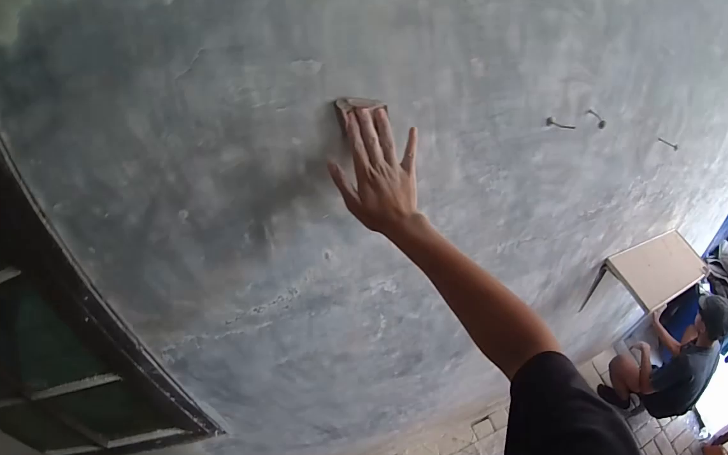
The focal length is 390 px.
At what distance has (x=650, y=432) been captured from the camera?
1611 millimetres

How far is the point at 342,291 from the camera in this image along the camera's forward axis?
2.418 feet

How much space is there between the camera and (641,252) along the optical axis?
1.13 m

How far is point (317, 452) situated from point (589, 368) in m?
1.68

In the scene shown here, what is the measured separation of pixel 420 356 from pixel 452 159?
0.64 m

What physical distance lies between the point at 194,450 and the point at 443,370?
865 mm

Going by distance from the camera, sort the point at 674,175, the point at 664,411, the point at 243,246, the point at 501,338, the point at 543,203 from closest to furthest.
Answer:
1. the point at 501,338
2. the point at 243,246
3. the point at 543,203
4. the point at 674,175
5. the point at 664,411

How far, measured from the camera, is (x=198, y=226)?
0.53 meters

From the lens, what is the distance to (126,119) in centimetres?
39.0

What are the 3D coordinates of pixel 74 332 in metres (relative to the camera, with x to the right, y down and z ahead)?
(-0.552, 0.183, 0.573)

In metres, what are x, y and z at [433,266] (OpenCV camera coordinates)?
(0.086, 0.047, 0.477)

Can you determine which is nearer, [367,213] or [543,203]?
[367,213]

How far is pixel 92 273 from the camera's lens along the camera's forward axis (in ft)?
1.67

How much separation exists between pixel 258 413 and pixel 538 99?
100.5cm

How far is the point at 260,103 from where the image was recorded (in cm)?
44.9

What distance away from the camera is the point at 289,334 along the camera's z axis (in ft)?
2.54

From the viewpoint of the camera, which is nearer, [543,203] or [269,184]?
[269,184]

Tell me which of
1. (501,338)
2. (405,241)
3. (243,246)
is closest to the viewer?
(501,338)

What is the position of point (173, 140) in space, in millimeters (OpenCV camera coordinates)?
(-233, -112, 435)

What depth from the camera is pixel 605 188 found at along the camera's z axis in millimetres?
822

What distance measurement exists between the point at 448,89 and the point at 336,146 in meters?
0.18

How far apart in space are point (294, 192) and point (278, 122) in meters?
0.12
